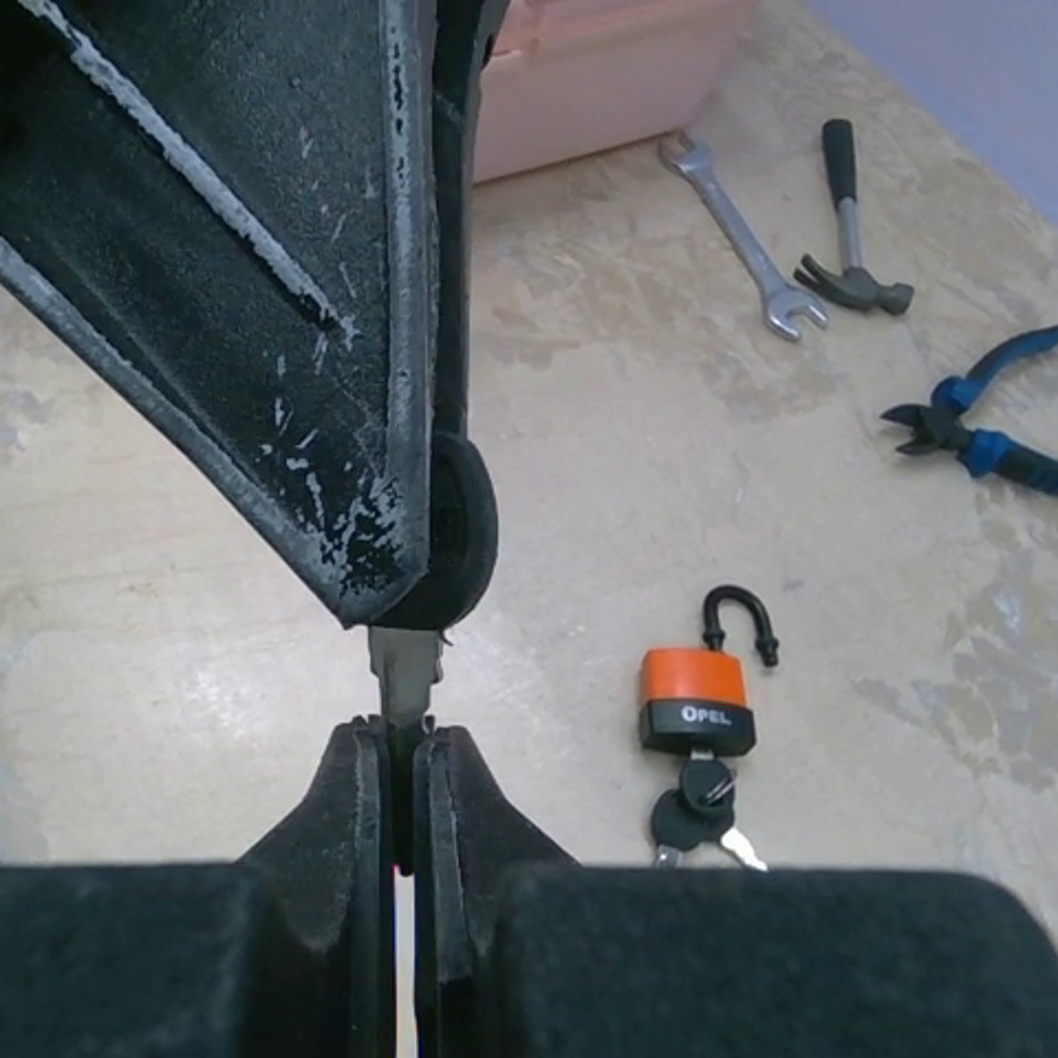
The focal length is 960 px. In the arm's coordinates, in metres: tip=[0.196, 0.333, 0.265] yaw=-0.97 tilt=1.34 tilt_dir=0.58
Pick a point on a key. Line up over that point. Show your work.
Key: at (408, 662)
Spot straight below the gripper: (410, 711)
Gap right in the picture ~ -0.002 m
Gap up in the picture ~ 0.000 m
Picture right, in the arm's axes = (cos(yaw), sin(yaw)) = (cos(-0.97), sin(-0.97)) = (0.565, -0.825)
Picture up, in the arm's axes = (-sin(yaw), cos(yaw)) = (0.825, 0.565)
Move = gap right * picture right + gap up * picture up = -0.002 * (0.565, -0.825) + 0.000 * (0.825, 0.565) = (-0.001, 0.002) m
New position = tip + move = (0.196, 0.333) + (-0.001, 0.002) = (0.195, 0.335) m
Distance to move = sqrt((-0.001)**2 + 0.002**2) = 0.002 m
Lined up to begin with (within 0.02 m)? 0.002 < 0.02, so yes
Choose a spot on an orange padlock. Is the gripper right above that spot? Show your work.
Orange padlock: at (695, 695)
Spot straight below the gripper: (410, 711)
Gap right in the picture ~ 0.135 m
Gap up in the picture ~ 0.094 m
Picture right, in the arm's axes = (cos(yaw), sin(yaw)) = (cos(-0.97), sin(-0.97)) = (0.565, -0.825)
Picture up, in the arm's axes = (-sin(yaw), cos(yaw)) = (0.825, 0.565)
Move = gap right * picture right + gap up * picture up = 0.135 * (0.565, -0.825) + 0.094 * (0.825, 0.565) = (0.154, -0.058) m
New position = tip + move = (0.196, 0.333) + (0.154, -0.058) = (0.350, 0.275) m
Distance to move = sqrt(0.154**2 + (-0.058)**2) = 0.165 m
Lined up (within 0.02 m)? 0.165 >= 0.02, so no
